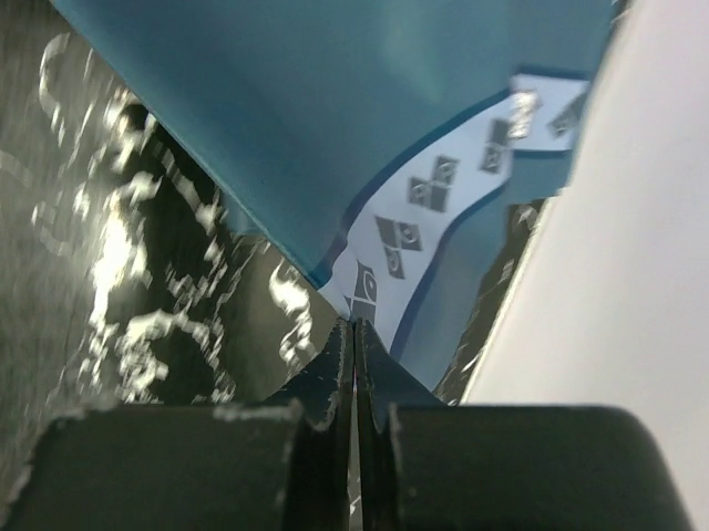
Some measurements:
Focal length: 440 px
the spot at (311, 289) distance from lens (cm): 27.2
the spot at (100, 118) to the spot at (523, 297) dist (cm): 35.6
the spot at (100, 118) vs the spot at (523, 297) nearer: spot at (100, 118)
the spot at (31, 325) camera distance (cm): 21.6
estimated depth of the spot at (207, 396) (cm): 27.6
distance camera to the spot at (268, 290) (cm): 26.1
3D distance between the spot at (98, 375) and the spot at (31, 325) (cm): 4.4
